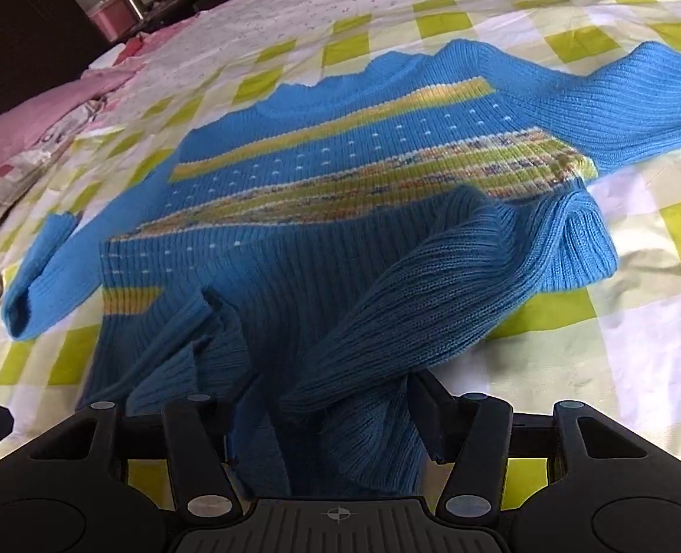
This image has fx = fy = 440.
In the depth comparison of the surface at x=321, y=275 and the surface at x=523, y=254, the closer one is the surface at x=523, y=254.
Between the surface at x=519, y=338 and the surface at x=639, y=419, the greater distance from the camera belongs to the surface at x=519, y=338.
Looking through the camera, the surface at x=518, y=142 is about 244 mm away.
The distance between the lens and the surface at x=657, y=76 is 203 mm.
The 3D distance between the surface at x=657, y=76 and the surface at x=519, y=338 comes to 196 mm.
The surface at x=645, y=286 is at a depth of 171 mm.
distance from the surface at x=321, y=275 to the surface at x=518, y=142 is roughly 146 mm
